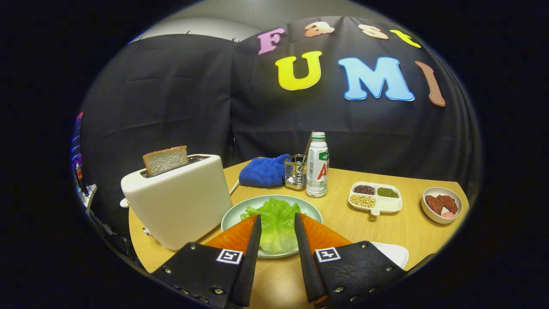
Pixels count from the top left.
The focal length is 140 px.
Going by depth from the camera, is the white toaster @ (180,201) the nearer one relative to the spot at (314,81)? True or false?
True
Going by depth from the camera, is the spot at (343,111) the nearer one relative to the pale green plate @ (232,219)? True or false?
False
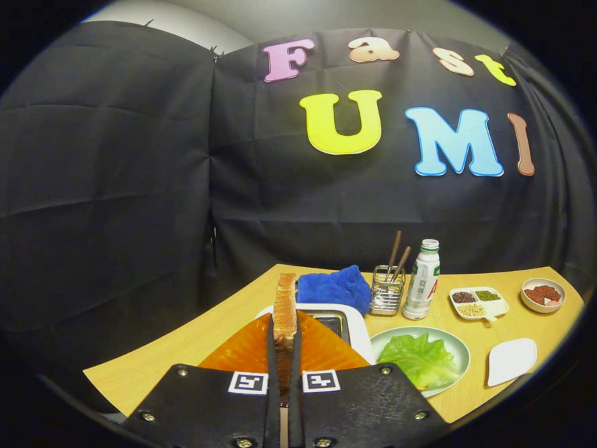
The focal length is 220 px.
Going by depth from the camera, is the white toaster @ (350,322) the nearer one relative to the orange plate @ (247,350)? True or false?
False
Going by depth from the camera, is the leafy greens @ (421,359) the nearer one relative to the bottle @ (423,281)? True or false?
True
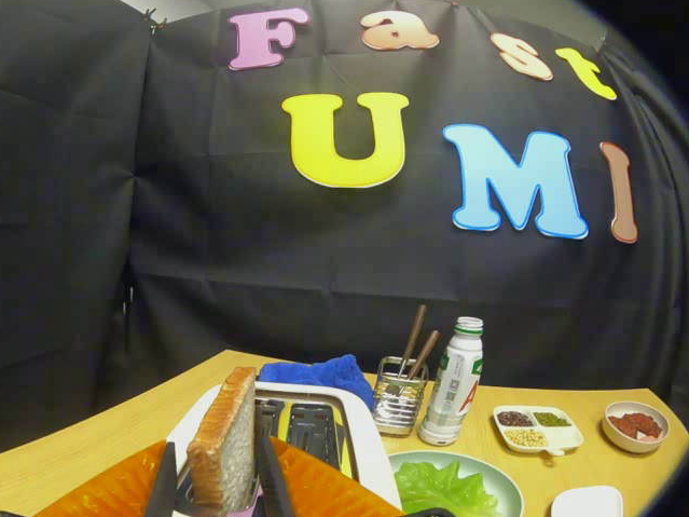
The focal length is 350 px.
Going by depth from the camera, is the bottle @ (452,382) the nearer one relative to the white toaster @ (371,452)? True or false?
False
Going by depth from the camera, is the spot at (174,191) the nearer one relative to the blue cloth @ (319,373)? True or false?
False
